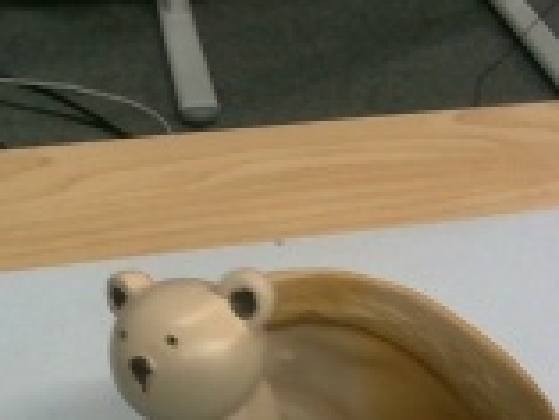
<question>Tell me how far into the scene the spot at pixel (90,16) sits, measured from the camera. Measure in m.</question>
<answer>1.63 meters</answer>
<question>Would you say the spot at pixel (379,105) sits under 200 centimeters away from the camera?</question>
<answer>yes</answer>
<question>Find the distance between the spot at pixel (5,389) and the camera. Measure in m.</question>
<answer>0.23 meters</answer>
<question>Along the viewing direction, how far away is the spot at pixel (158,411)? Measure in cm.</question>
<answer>13 centimeters</answer>
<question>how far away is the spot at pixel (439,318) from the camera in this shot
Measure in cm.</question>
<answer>17 centimeters</answer>
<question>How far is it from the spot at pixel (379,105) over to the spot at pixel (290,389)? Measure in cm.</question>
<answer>131 centimeters</answer>
